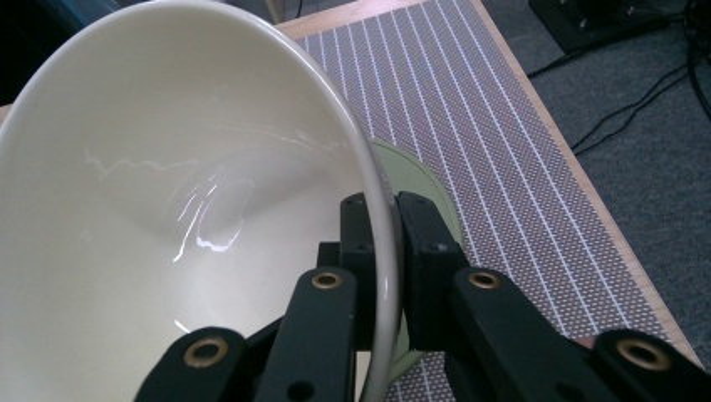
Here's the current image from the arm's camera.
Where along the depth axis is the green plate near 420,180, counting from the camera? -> 21.1cm
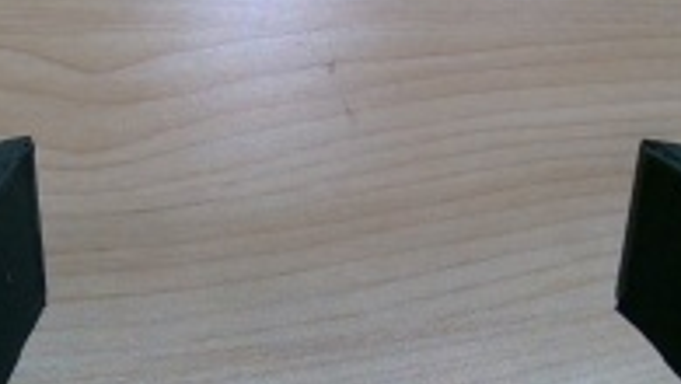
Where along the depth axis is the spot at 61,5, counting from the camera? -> 18.1cm
